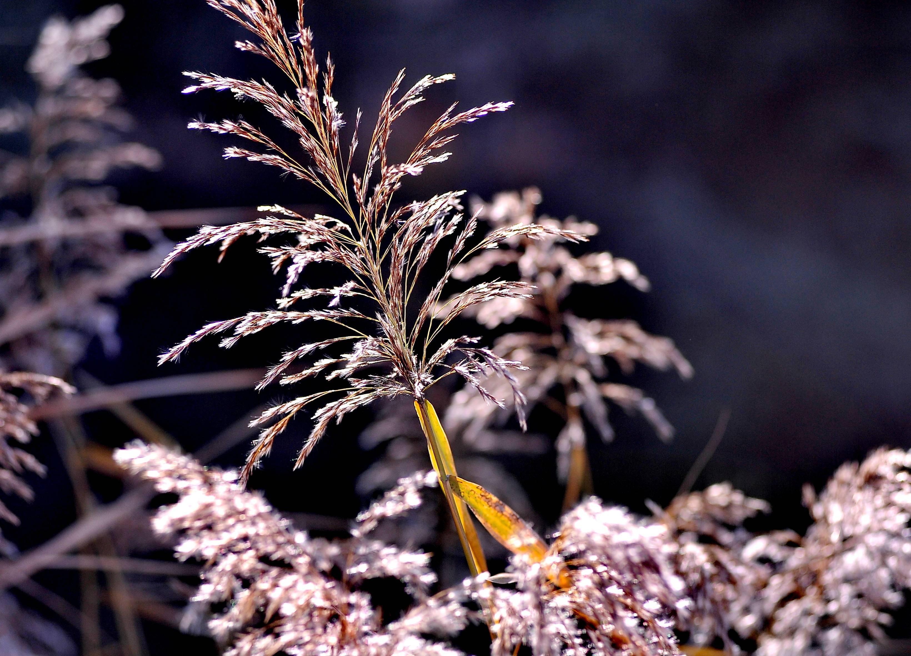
**Does a 0.042 m opening suffice to grasp the green-yellow leaf blade across its width? Answer yes or no.**
Yes

**I'm wondering how far the yellow stem at (442, 474) is from the green-yellow leaf blade at (499, 519). I need it in meters.**
0.045 m or so.

